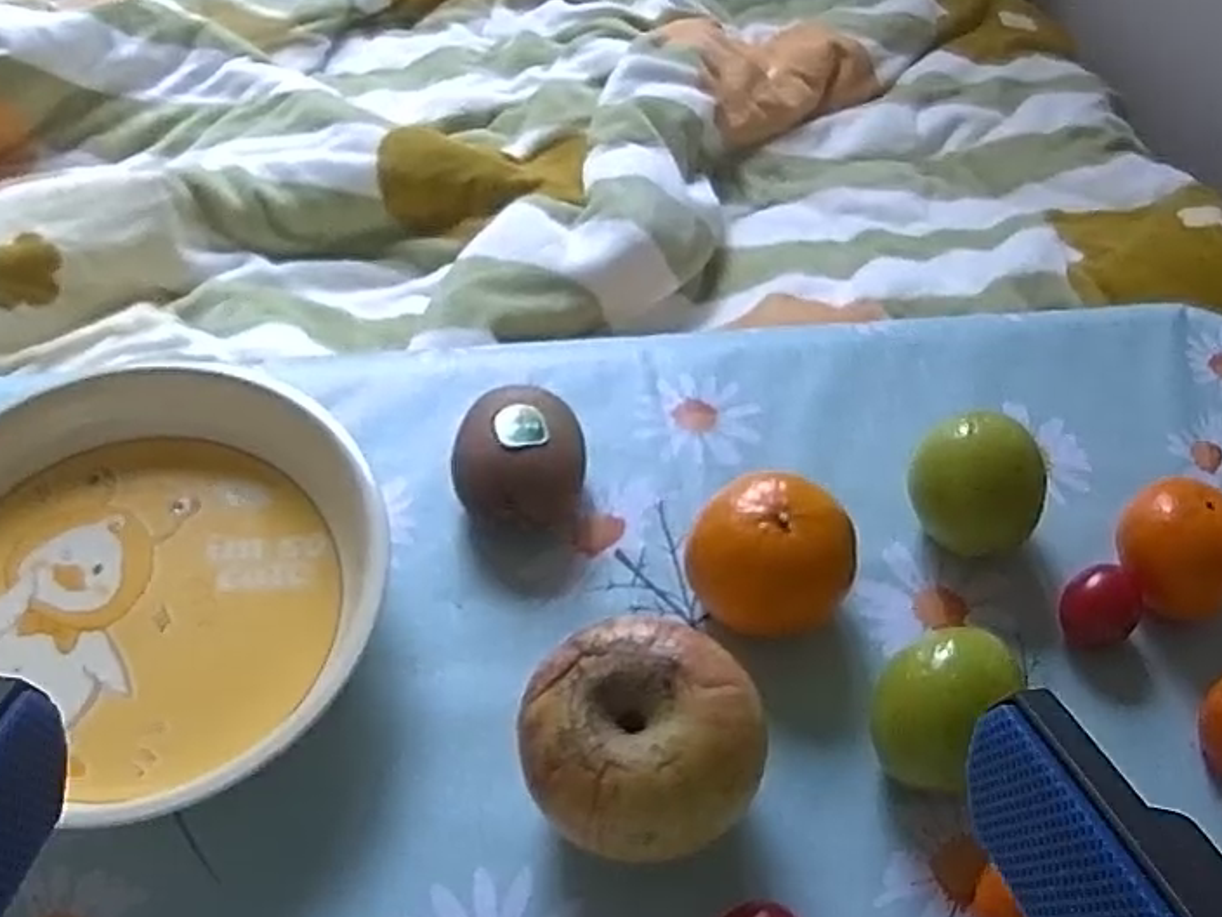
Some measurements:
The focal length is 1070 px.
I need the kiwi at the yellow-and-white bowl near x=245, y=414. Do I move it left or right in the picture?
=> Left
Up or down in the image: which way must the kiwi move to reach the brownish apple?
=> Down
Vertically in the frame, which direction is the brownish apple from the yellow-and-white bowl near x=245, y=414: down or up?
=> Down
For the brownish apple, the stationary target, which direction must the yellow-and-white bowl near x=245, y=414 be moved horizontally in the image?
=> Right
